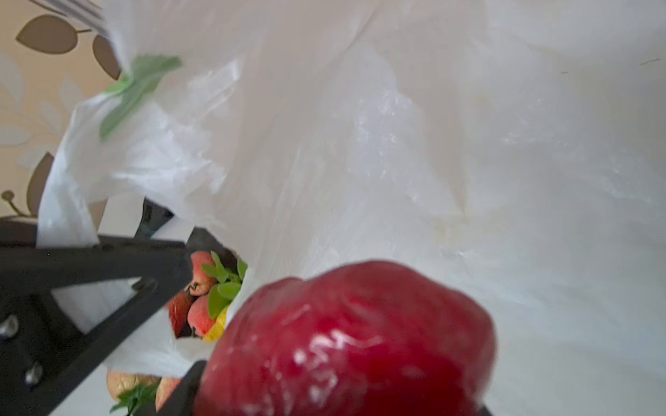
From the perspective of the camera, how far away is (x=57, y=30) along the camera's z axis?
2.159 ft

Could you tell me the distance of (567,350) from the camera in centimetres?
20.7

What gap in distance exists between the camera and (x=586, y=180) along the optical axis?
215 mm

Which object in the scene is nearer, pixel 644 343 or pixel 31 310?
pixel 31 310

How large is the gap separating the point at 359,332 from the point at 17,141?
80.1cm

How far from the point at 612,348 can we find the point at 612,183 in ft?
0.266

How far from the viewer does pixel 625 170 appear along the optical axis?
0.205m

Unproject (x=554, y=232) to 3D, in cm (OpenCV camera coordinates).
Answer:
(12.8, 1.2, 21.9)

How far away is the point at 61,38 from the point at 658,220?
0.898 m

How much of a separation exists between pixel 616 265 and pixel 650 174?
0.161 ft

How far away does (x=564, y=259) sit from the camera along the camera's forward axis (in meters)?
0.214

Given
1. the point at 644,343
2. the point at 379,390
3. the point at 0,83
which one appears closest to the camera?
the point at 379,390

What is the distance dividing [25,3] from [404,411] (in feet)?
2.908

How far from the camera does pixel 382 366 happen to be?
0.068 metres

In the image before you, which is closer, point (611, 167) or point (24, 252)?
point (24, 252)

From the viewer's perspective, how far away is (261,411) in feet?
0.228

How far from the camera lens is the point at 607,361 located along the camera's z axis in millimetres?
197

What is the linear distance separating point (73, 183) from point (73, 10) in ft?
2.494

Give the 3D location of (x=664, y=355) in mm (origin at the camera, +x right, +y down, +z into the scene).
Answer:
(156, 64, 185)

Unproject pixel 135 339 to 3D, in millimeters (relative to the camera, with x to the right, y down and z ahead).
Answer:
(-91, 56, 171)

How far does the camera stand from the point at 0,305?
4.98 inches

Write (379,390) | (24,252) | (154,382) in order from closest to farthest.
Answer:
(379,390), (24,252), (154,382)

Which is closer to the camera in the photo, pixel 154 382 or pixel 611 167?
pixel 611 167
